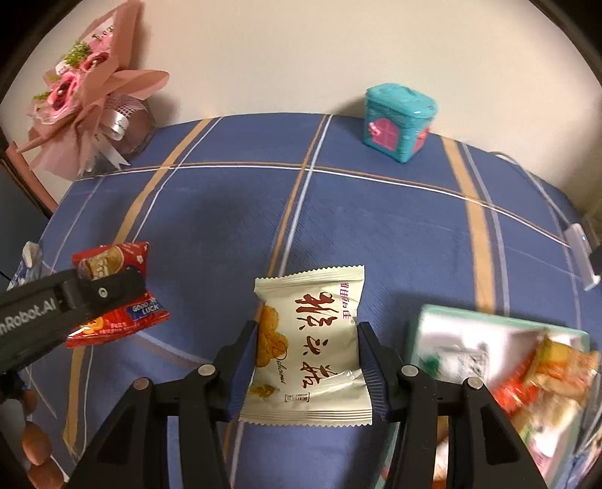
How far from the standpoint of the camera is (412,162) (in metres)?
0.260

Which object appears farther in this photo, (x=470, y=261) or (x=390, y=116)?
(x=390, y=116)

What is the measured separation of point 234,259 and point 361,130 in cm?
26.4

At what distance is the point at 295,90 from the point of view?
29.7cm

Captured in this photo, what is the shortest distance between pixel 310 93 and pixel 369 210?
0.240 metres

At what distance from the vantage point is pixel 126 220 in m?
0.248

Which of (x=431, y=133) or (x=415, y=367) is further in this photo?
(x=431, y=133)

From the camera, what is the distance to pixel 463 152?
276 mm

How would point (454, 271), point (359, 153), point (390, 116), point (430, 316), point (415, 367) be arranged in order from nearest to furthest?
point (415, 367) < point (430, 316) < point (454, 271) < point (390, 116) < point (359, 153)

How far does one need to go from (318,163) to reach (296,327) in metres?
0.216

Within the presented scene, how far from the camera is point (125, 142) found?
0.951 feet

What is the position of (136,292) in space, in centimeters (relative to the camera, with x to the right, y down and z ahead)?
(-9.8, 1.6, 10.7)

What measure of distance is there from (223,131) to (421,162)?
308 mm

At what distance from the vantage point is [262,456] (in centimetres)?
13.2

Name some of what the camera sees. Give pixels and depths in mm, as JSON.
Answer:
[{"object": "cream snack packet", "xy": [312, 345], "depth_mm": 102}, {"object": "blue plaid tabletop", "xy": [233, 210], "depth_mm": 235}, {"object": "pale green tray", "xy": [444, 320], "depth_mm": 160}, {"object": "red snack packet", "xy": [118, 319], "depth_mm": 96}]

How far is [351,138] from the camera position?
0.286 m

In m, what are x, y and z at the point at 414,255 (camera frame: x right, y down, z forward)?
(0.102, -0.009, 0.199)

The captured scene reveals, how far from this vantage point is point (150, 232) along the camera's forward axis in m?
0.233
